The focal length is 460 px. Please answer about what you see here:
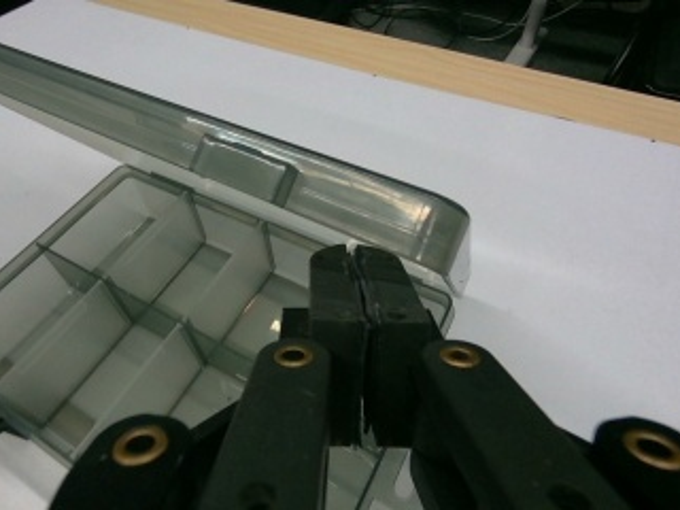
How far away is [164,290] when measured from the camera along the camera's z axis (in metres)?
0.251

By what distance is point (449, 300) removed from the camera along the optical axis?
0.642ft

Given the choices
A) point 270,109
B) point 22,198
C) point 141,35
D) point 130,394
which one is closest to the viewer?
point 130,394

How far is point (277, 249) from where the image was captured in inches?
9.42

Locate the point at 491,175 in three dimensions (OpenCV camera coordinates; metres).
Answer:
(0.097, -0.051, 0.301)

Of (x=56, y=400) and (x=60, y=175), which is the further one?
(x=60, y=175)

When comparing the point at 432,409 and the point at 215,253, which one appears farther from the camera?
the point at 215,253

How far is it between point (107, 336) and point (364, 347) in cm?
19.1

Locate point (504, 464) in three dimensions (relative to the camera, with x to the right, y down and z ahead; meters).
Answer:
(0.018, 0.023, 0.051)

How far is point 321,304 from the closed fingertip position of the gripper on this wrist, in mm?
35

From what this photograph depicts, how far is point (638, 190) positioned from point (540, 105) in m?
0.126

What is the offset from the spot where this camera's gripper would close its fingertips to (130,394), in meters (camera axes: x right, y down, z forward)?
(-0.084, 0.048, 0.063)

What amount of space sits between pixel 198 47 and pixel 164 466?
0.433 metres

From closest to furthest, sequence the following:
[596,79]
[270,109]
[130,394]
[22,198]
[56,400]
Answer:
[130,394], [56,400], [22,198], [270,109], [596,79]

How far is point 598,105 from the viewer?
1.253 ft

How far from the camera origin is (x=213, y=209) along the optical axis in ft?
0.790

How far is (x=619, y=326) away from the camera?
236 millimetres

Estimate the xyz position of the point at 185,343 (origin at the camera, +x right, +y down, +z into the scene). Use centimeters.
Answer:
(-6.8, 3.9, 19.9)

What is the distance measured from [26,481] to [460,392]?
21.5 cm

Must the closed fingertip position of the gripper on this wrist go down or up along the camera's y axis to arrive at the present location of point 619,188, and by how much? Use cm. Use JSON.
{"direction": "up", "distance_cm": 4.7}

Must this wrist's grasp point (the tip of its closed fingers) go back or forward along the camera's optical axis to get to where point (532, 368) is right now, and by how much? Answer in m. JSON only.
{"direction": "forward", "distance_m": 0.110}

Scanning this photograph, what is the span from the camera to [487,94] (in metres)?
0.394

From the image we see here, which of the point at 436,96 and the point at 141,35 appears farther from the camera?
the point at 141,35

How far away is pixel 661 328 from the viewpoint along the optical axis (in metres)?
0.234

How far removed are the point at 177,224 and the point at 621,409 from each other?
0.230 m

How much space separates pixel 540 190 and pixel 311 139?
15.5cm

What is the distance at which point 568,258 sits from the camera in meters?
0.261
